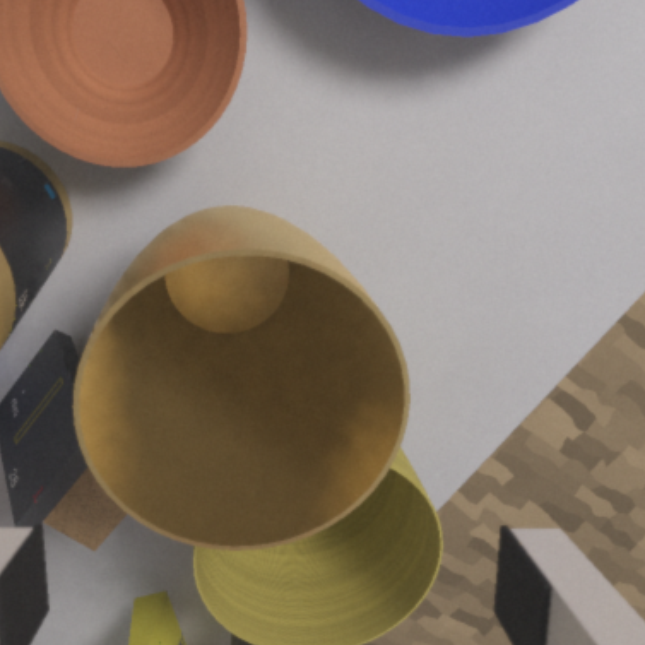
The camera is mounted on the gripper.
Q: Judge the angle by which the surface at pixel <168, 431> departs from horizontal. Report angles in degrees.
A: 85
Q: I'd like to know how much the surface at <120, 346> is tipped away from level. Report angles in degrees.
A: 83
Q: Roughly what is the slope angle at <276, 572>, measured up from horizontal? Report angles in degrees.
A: 87
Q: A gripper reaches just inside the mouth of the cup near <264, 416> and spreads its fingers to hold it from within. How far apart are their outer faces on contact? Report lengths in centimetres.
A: 9
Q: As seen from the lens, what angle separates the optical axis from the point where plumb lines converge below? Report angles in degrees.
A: 22
